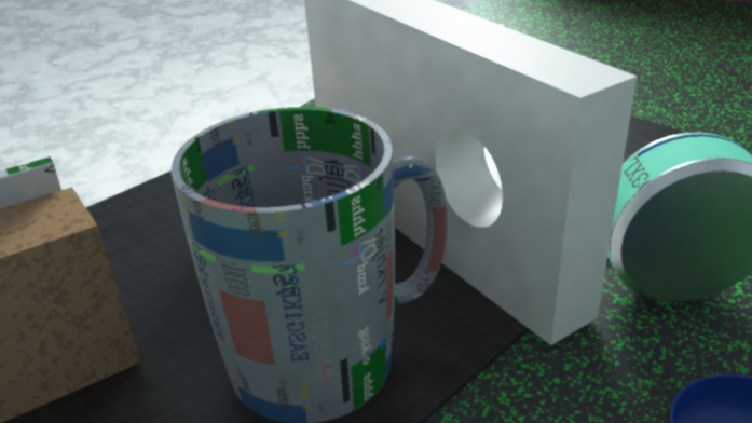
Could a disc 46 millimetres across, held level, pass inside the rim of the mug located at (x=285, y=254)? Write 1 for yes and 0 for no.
1
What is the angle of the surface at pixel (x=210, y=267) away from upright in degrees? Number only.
1
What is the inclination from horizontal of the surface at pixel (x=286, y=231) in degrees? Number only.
90
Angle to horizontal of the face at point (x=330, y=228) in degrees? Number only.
90
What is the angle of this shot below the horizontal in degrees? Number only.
33
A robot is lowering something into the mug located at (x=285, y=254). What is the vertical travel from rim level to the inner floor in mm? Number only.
108
